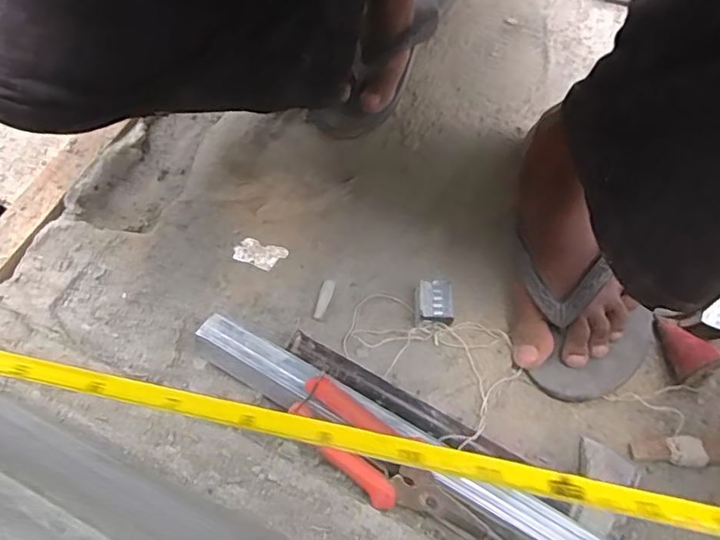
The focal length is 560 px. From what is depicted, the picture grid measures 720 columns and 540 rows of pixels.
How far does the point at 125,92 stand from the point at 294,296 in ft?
0.687

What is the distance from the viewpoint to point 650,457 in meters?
0.439

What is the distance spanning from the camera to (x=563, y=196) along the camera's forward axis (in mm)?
457

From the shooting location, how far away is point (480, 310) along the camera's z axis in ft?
1.577

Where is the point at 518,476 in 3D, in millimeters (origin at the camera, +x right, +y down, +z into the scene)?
(50, 66, 181)

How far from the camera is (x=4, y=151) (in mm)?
554

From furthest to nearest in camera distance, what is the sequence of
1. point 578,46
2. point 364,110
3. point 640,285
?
1. point 578,46
2. point 364,110
3. point 640,285

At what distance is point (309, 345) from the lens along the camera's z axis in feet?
1.434

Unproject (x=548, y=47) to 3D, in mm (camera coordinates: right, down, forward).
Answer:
(200, -238, 607)

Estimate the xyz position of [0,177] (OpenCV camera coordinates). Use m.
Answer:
(-0.357, -0.092, 0.544)

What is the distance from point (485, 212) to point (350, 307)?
15.3 cm

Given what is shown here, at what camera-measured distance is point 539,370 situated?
0.457 m

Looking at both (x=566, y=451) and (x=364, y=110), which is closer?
(x=566, y=451)

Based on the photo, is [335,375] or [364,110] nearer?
[335,375]

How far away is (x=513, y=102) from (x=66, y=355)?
47.3 centimetres

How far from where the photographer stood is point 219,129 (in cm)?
55.4

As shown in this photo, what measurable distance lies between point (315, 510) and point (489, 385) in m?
0.172

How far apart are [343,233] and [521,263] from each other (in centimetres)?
15.6

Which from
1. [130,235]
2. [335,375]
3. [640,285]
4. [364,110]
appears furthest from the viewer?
[364,110]

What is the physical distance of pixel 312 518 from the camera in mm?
367

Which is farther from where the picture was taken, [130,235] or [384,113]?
[384,113]

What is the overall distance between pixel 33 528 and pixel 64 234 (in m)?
0.357

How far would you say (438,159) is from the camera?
21.54 inches
